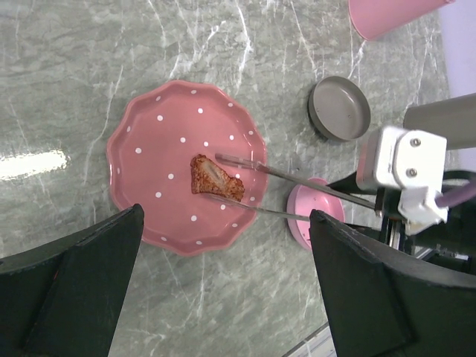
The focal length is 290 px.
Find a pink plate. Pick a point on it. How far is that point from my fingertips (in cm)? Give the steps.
Where the fingertips would meet: at (225, 215), depth: about 14.9 cm
Pink plate: at (181, 120), depth: about 33.6 cm
Ahead = object depth - fingertip depth = 33.6 - 14.9 = 18.7 cm
Right of the fingertips: about -5.9 cm
Down from the fingertips: about -8.6 cm
Distance = sqrt(ahead^2 + right^2 + down^2) = sqrt(18.7^2 + (-5.9)^2 + (-8.6)^2) = 21.4 cm
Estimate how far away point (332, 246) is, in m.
0.114
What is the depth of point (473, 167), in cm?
78.8
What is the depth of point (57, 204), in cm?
27.6
